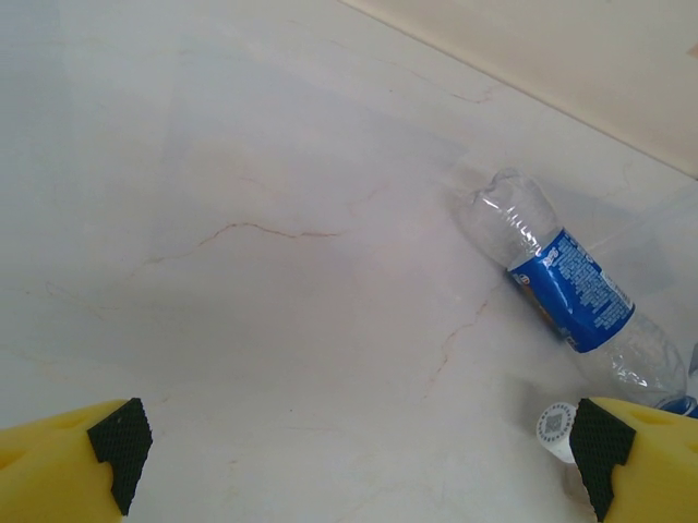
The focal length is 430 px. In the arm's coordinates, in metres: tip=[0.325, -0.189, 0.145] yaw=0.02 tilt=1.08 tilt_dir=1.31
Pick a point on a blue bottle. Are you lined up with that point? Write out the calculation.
Blue bottle: at (567, 289)
Going straight down, the gripper lands at: (222, 476)
Gap right in the picture ≈ 0.206 m
Gap up in the picture ≈ 0.121 m
Picture right, in the arm's axes = (cos(yaw), sin(yaw)) = (cos(0.02), sin(0.02)) = (1.000, 0.020)
Picture up, in the arm's axes = (-sin(yaw), cos(yaw)) = (-0.020, 1.000)
Move = gap right · picture right + gap up · picture up = 0.206 · (1.000, 0.020) + 0.121 · (-0.020, 1.000) = (0.204, 0.125) m
Goal = tip + move = (0.325, -0.189) + (0.204, 0.125) = (0.529, -0.064) m
Length of the move = √(0.204² + 0.125²) = 0.239 m
Lined up (within 0.02 m)? 0.239 ≥ 0.02, so no
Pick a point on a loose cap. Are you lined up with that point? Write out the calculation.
Loose cap: at (557, 424)
Going straight down, the gripper lands at: (222, 476)
Gap right in the picture ≈ 0.181 m
Gap up in the picture ≈ 0.031 m
Picture right, in the arm's axes = (cos(yaw), sin(yaw)) = (cos(0.02), sin(0.02)) = (1.000, 0.020)
Picture up, in the arm's axes = (-sin(yaw), cos(yaw)) = (-0.020, 1.000)
Move = gap right · picture right + gap up · picture up = 0.181 · (1.000, 0.020) + 0.031 · (-0.020, 1.000) = (0.180, 0.035) m
Goal = tip + move = (0.325, -0.189) + (0.180, 0.035) = (0.505, -0.154) m
Length of the move = √(0.180² + 0.035²) = 0.183 m
Lined up (within 0.02 m)? 0.183 ≥ 0.02, so no
